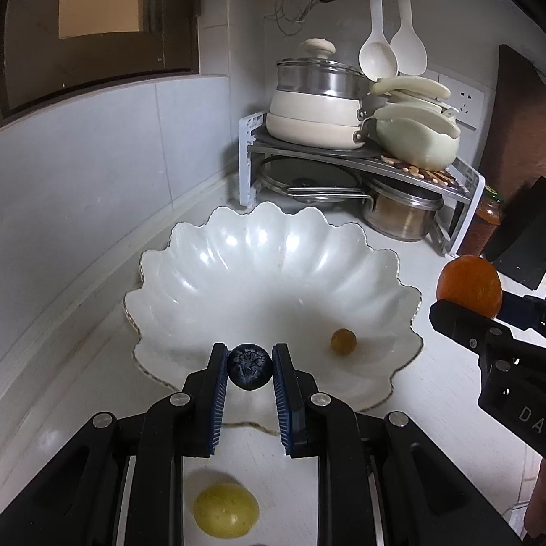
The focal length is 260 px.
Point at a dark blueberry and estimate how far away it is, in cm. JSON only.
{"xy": [249, 366], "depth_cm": 10.5}
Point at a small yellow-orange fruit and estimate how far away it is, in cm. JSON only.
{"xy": [343, 341], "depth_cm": 23.1}
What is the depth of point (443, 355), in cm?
23.8
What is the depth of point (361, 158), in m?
0.334
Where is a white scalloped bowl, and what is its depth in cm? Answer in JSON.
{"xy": [177, 269], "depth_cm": 28.1}
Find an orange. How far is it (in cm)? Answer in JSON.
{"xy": [470, 286], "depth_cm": 9.8}
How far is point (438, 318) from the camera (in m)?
0.112
